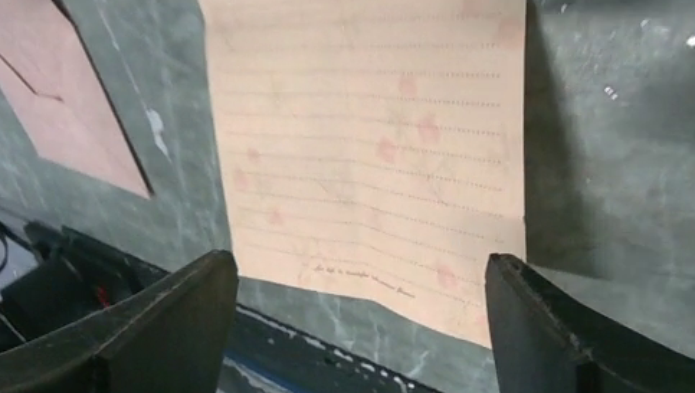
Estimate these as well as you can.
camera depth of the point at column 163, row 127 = 0.336 m
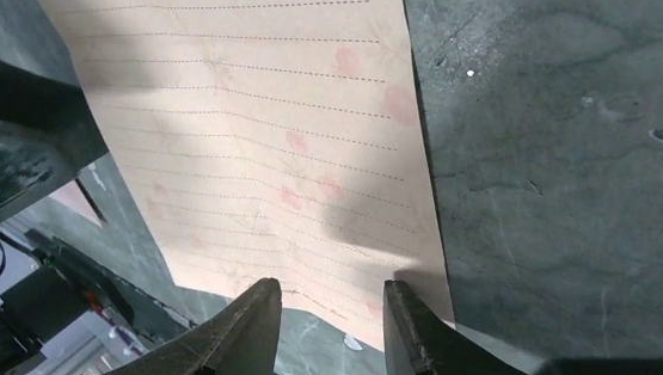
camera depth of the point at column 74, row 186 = 0.325 m
